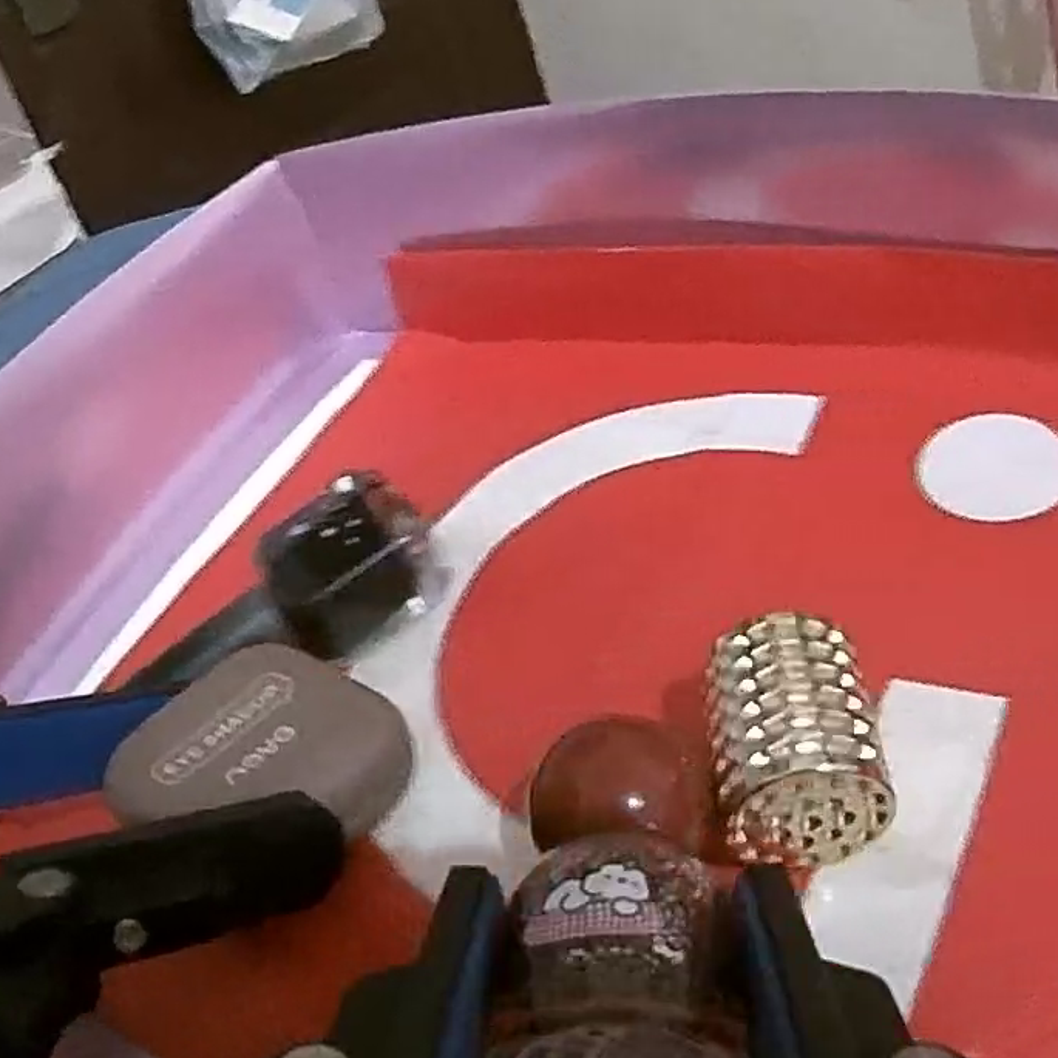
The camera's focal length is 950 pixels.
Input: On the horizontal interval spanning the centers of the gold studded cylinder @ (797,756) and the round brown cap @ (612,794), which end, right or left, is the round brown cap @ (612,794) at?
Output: Left
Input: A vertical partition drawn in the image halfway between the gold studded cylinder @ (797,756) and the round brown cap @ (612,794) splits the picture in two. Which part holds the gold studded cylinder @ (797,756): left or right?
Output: Right
